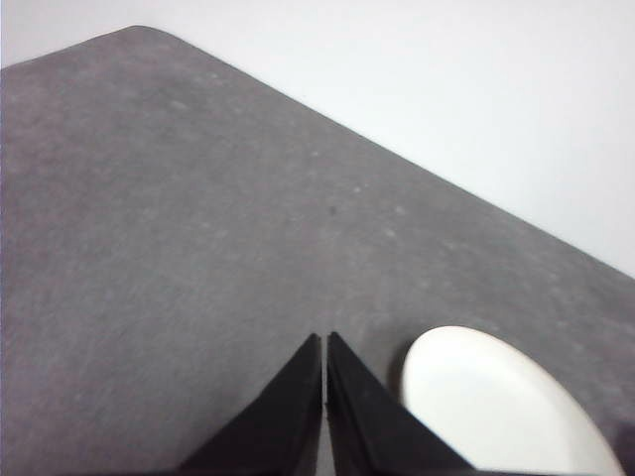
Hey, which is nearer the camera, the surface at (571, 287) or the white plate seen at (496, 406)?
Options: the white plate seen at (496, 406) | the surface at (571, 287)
the white plate seen at (496, 406)
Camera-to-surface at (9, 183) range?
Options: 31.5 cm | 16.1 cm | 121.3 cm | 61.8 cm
31.5 cm
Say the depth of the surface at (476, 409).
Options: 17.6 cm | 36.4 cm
36.4 cm
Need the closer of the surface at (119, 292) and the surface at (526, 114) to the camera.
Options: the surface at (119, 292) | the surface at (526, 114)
the surface at (119, 292)
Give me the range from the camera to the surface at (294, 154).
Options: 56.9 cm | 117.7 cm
56.9 cm
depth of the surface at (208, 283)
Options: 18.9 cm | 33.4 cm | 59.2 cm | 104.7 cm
33.4 cm
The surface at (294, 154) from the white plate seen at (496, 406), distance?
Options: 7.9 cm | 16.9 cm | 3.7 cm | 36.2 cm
36.2 cm
